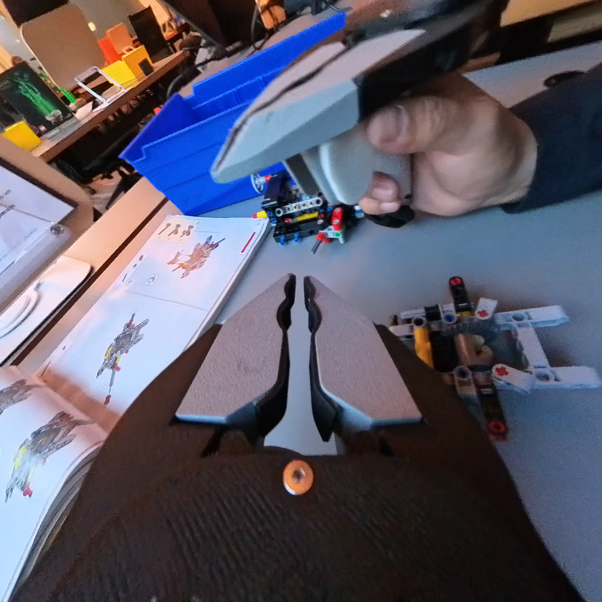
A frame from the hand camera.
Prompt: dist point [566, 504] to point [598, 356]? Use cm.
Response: 7.6 centimetres.

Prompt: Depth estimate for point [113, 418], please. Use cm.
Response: 21.0 centimetres.

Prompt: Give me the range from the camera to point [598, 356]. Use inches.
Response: 5.2 inches.

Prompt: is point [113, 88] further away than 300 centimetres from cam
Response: No.

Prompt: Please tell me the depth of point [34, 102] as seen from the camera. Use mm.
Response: 1269 millimetres.

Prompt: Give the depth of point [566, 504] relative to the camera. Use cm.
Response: 10.9 centimetres.

